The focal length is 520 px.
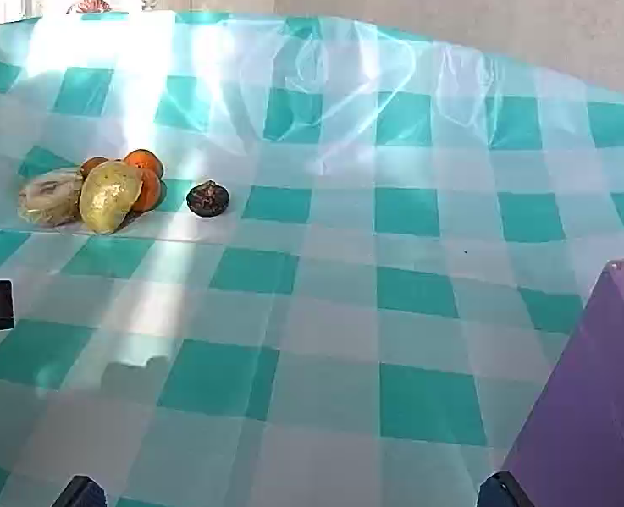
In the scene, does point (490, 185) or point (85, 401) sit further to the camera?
point (490, 185)

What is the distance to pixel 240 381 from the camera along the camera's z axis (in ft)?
0.870

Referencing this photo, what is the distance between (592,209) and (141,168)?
40.0 cm

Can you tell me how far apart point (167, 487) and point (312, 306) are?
158 mm

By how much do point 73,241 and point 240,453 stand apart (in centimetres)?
24.7

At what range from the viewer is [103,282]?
337 millimetres

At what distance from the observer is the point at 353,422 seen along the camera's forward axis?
0.809 ft

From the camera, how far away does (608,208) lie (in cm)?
41.9

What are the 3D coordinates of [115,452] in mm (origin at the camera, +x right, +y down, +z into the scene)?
(-91, 89, 214)

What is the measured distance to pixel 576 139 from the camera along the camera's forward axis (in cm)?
46.9

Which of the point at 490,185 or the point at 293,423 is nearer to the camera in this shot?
the point at 293,423

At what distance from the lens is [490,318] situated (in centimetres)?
34.1

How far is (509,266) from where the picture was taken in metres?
0.403

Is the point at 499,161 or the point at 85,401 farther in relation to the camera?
the point at 499,161

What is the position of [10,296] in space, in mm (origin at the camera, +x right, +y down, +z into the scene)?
(-118, 13, 181)

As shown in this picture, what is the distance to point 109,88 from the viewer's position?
0.493 m

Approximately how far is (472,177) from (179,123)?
28.5cm

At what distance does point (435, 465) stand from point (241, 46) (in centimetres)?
42.0

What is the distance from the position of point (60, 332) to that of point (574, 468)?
279 millimetres

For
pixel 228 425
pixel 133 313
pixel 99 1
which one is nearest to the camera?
pixel 228 425

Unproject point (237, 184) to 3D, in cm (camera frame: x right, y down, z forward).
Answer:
(-6.9, -6.6, 48.2)

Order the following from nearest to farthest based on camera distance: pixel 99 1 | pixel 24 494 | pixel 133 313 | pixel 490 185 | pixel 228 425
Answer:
pixel 24 494 < pixel 228 425 < pixel 133 313 < pixel 490 185 < pixel 99 1

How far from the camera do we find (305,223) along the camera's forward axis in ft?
1.442
